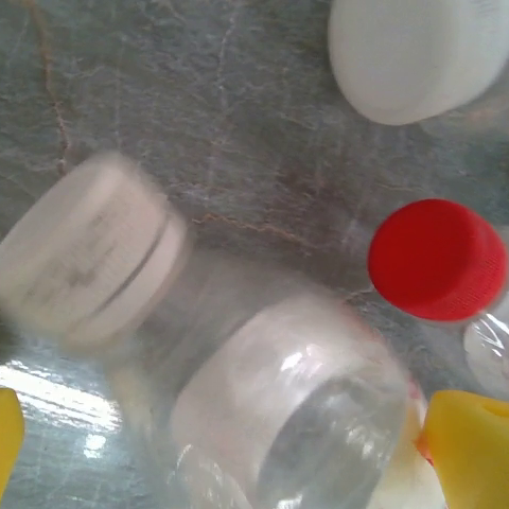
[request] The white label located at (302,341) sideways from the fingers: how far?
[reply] 16 mm right
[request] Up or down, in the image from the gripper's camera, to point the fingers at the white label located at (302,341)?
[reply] up
